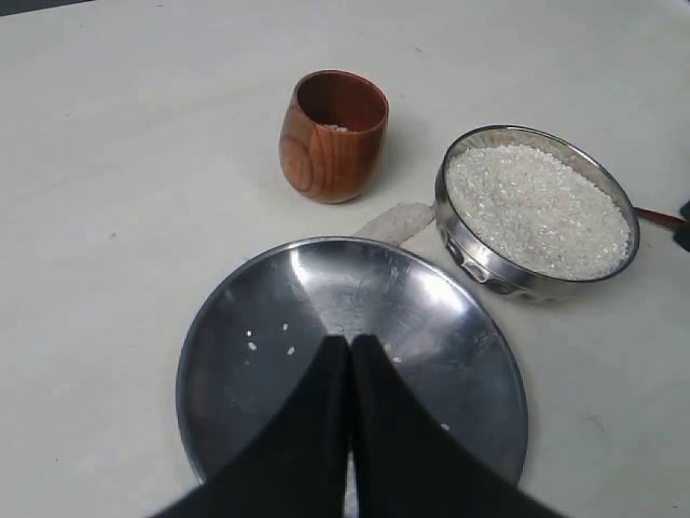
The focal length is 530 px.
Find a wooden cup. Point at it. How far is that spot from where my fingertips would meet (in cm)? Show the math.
Where the fingertips would meet: pixel (350, 376), depth ≈ 12.0 cm
Wooden cup: pixel (336, 118), depth ≈ 41.0 cm
Forward = object depth − fingertip depth = 41.0 − 12.0 = 29.0 cm
Right of the fingertips ≈ -0.7 cm
Down from the fingertips ≈ -12.2 cm
Distance = √(forward² + right² + down²) = √(29.0² + (-0.7)² + (-12.2)²) = 31.5 cm
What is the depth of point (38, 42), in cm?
44.4
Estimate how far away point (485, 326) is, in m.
0.345
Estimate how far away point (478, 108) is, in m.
0.519
